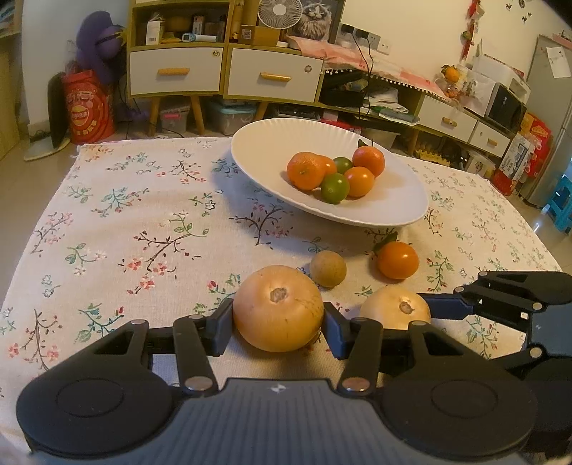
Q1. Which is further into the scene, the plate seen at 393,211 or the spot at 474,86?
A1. The spot at 474,86

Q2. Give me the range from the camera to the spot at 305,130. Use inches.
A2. 12.7 inches

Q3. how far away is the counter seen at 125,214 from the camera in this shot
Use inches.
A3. 8.1 inches

